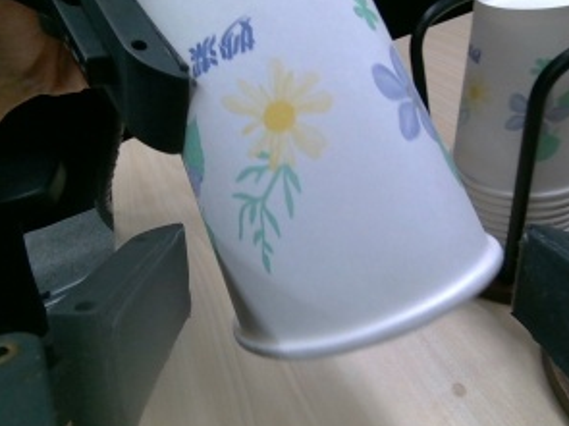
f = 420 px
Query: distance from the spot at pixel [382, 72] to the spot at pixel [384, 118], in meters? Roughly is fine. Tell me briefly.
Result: Just about 0.01 metres.
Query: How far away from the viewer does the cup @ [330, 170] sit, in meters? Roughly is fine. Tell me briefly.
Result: It's about 0.09 metres away.
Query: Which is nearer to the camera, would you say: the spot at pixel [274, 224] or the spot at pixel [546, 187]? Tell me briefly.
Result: That's the spot at pixel [274, 224].
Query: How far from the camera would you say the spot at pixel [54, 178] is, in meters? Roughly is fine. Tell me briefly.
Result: Close to 0.35 metres.
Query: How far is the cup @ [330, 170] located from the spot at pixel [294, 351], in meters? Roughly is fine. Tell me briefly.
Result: Roughly 0.04 metres.
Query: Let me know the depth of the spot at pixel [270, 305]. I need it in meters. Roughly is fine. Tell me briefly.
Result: About 0.09 metres.
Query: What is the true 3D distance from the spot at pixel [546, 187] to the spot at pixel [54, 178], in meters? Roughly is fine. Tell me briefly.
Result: Best guess: 0.35 metres.
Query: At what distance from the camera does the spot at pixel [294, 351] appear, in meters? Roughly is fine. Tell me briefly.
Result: The depth is 0.09 metres.
